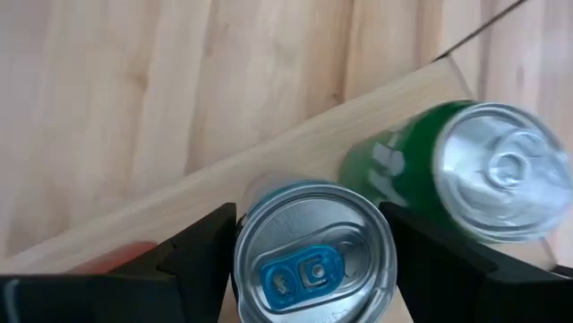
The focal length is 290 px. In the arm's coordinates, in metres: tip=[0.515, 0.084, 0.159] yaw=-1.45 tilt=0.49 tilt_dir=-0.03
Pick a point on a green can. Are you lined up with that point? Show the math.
Green can: at (452, 170)
Where the gripper would land: (313, 212)
Offset right in the picture ≈ 0.051 m
Offset up in the picture ≈ 0.015 m
Picture right, in the arm's axes = (cos(yaw), sin(yaw)) = (cos(-1.45), sin(-1.45)) = (0.121, -0.993)
Picture up, in the arm's axes = (-sin(yaw), cos(yaw)) = (0.993, 0.121)
Move = offset right × picture right + offset up × picture up = 0.051 × (0.121, -0.993) + 0.015 × (0.993, 0.121) = (0.021, -0.049) m
Goal = tip + move = (0.515, 0.084) + (0.021, -0.049) = (0.536, 0.035) m
Distance to move = √(0.021² + (-0.049)²) = 0.053 m
Lined up (within 0.02 m)? 0.053 ≥ 0.02, so no
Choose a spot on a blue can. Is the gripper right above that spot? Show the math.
Blue can: at (313, 263)
Where the gripper would land: (313, 212)
Offset right in the picture ≈ -0.004 m
Offset up in the picture ≈ -0.014 m
Picture right, in the arm's axes = (cos(yaw), sin(yaw)) = (cos(-1.45), sin(-1.45)) = (0.121, -0.993)
Picture up, in the arm's axes = (-sin(yaw), cos(yaw)) = (0.993, 0.121)
Move = offset right × picture right + offset up × picture up = -0.004 × (0.121, -0.993) + (-0.014) × (0.993, 0.121) = (-0.014, 0.002) m
Goal = tip + move = (0.515, 0.084) + (-0.014, 0.002) = (0.501, 0.086) m
Distance to move = √((-0.014)² + 0.002²) = 0.014 m
Lined up (within 0.02 m)? 0.014 < 0.02, so yes
